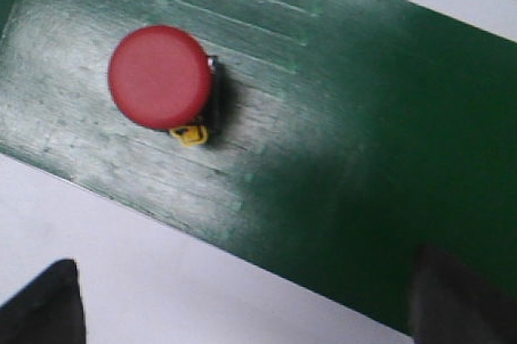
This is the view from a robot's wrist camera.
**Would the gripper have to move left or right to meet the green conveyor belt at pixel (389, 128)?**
right

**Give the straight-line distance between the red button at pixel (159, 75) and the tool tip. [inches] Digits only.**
4.0

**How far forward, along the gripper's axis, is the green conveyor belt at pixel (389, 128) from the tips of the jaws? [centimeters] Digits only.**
15.5

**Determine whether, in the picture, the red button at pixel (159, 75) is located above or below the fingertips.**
above

